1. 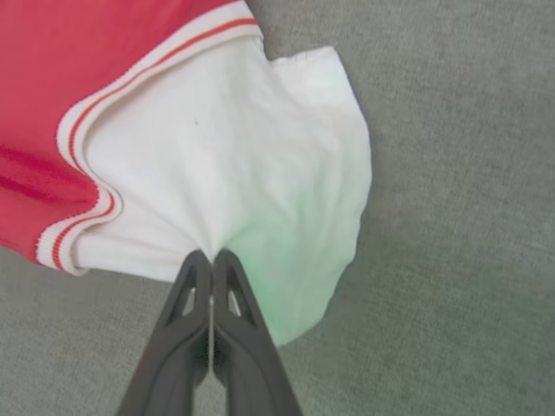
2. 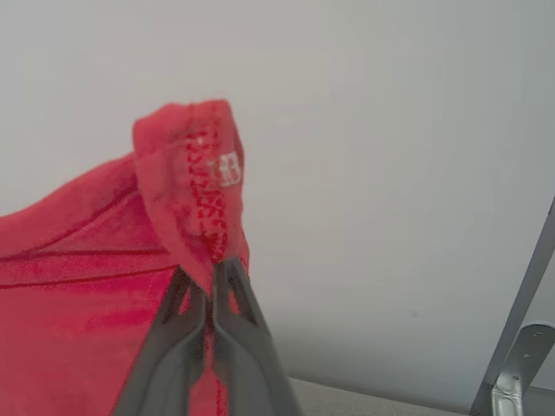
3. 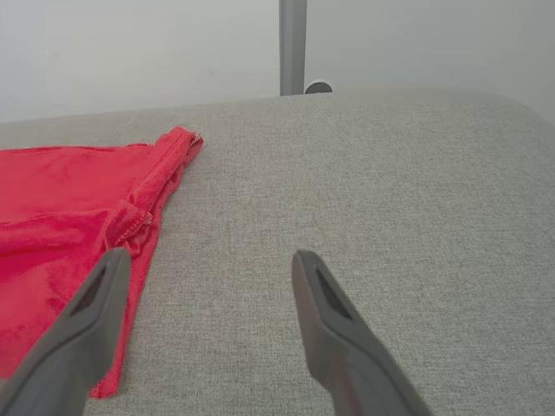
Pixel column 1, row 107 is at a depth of 56 cm.
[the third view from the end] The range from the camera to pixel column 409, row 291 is 17 cm.
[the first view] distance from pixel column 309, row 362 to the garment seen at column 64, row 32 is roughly 21 cm
